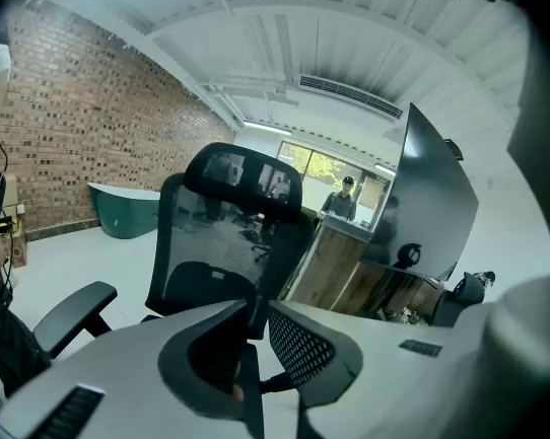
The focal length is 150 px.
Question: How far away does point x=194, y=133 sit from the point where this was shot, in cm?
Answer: Somewhere near 271.8 cm.

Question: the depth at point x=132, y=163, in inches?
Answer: 66.4 in.

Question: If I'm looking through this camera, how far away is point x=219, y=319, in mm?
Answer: Its depth is about 70 mm.

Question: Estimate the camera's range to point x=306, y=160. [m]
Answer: Its depth is about 3.971 m.

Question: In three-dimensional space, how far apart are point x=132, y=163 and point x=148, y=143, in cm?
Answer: My estimate is 42.4 cm.

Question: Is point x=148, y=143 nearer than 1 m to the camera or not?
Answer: nope

